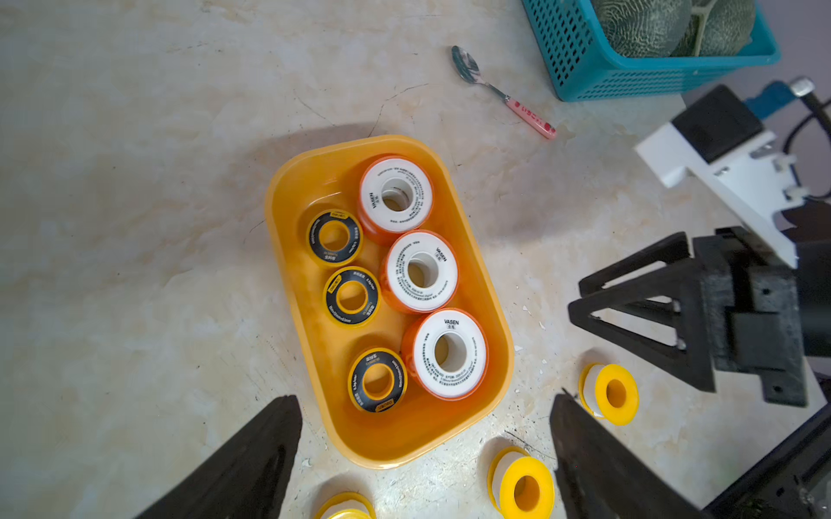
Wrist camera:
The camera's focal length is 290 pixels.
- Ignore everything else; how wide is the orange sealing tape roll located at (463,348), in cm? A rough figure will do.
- Roughly 7 cm.
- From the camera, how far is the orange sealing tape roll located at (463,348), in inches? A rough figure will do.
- Looks like 10 in.
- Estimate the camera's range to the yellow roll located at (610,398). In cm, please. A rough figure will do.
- 33 cm or so.
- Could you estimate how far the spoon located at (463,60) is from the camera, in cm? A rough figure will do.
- That's 38 cm.
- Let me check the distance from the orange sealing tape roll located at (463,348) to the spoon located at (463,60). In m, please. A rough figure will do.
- I get 0.34 m.
